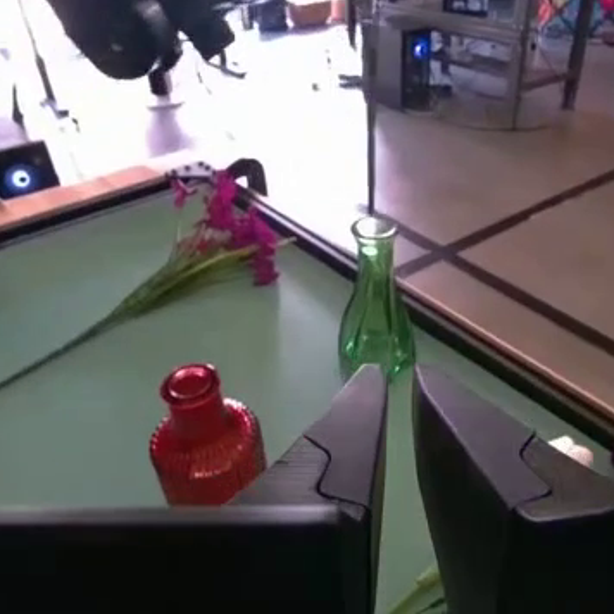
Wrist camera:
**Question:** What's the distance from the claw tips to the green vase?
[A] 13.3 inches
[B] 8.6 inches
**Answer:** [A] 13.3 inches

